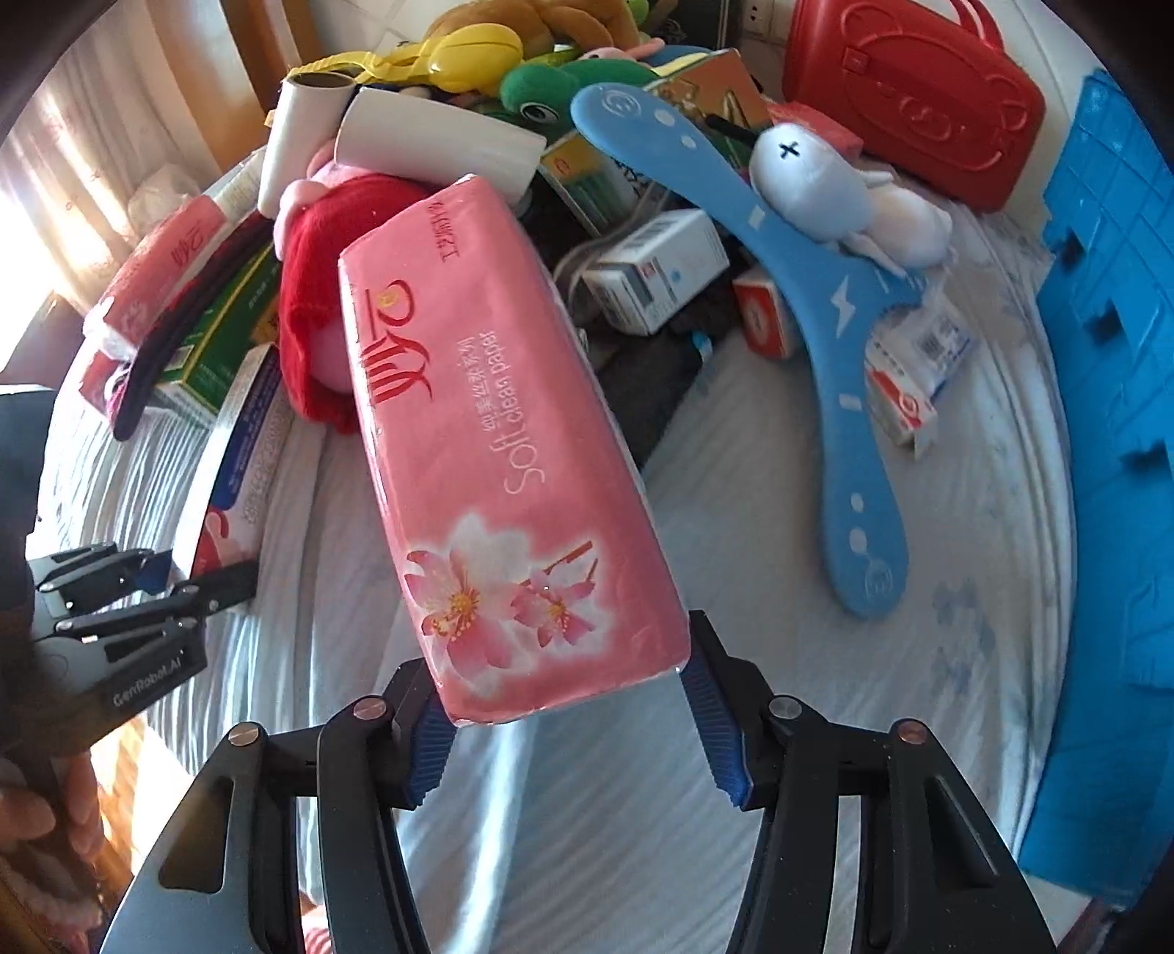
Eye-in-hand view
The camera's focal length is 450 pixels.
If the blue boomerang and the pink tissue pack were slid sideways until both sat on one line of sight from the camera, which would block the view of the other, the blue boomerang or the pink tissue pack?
the pink tissue pack
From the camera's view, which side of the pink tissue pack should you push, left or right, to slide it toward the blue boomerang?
left
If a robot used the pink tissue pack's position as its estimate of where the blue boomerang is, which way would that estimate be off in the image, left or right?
left
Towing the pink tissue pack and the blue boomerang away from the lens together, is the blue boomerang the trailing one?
no
